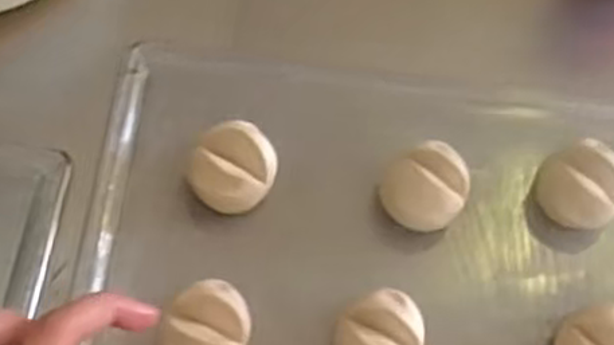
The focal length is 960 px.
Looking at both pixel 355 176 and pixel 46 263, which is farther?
pixel 355 176

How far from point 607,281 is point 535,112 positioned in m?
0.105

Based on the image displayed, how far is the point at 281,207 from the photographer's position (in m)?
0.493

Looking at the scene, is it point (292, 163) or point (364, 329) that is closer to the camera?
point (364, 329)

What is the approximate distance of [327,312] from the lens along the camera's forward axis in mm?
470

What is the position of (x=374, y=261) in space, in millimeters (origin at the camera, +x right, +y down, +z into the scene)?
(34, 44, 486)

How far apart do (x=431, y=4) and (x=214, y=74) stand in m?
0.161

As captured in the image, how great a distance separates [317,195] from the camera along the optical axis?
49.8cm

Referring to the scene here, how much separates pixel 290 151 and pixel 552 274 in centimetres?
14.7

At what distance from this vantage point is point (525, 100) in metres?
0.546

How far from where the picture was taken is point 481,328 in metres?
0.472

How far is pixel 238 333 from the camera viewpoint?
42.9cm

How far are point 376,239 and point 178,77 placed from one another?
137 millimetres

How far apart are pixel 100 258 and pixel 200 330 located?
0.070 m

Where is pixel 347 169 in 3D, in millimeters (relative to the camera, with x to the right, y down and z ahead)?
(21, -1, 507)

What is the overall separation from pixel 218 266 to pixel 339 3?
19.4 cm

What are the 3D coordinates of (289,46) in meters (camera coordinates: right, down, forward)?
(-0.010, -0.073, 0.550)

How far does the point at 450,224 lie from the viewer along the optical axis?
1.630ft

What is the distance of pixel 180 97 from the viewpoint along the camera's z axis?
1.669 feet

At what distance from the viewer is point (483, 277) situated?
0.484 m
